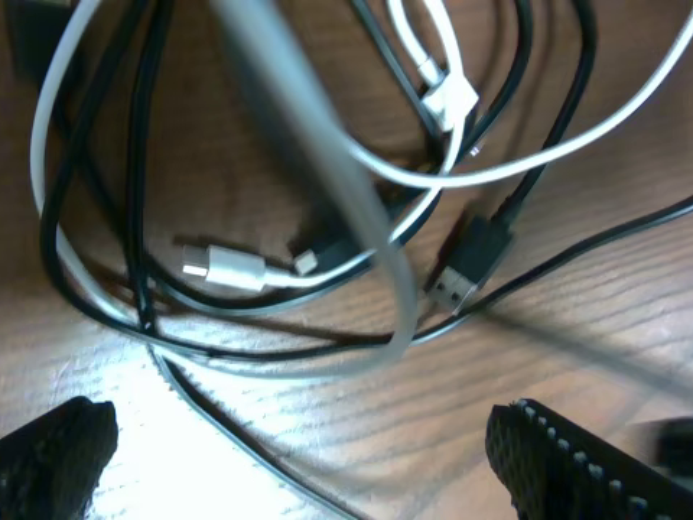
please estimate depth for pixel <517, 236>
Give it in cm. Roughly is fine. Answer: The depth is 18 cm.
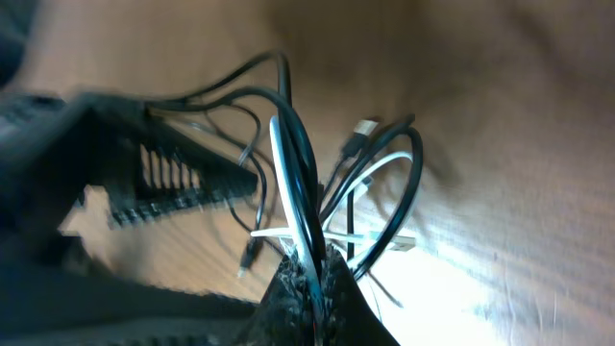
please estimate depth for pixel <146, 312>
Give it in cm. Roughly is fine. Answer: The depth is 8 cm.
